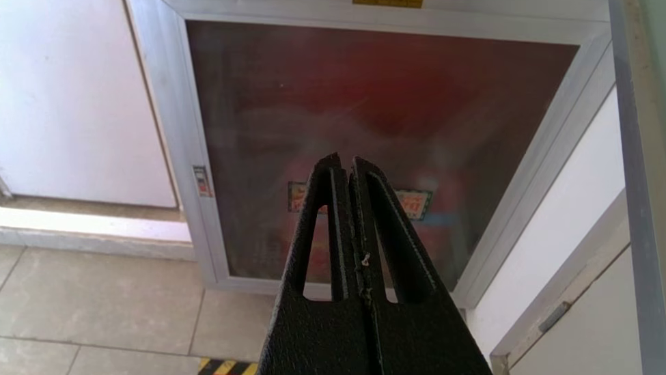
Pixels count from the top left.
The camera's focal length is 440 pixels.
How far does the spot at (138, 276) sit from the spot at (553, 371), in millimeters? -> 1127 millimeters
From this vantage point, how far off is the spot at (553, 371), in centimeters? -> 84.1 centimeters
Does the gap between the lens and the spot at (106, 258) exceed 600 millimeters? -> yes
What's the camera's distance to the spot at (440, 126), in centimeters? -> 74.5 centimeters
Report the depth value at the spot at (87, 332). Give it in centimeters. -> 120.1 centimeters
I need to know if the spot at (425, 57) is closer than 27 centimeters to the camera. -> no
